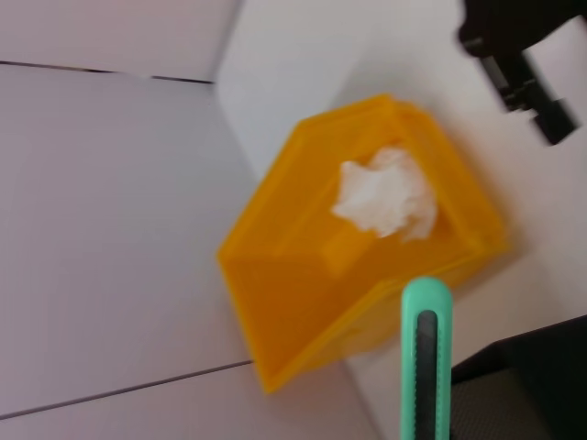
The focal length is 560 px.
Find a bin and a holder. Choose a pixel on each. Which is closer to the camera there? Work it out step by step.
Bin: pixel (303, 302), depth ~ 52.8 cm
Holder: pixel (537, 386), depth ~ 27.9 cm
Depths: 27.9 < 52.8
Closer to the camera: holder
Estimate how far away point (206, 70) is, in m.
0.759
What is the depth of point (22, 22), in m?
0.607
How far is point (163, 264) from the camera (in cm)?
55.3
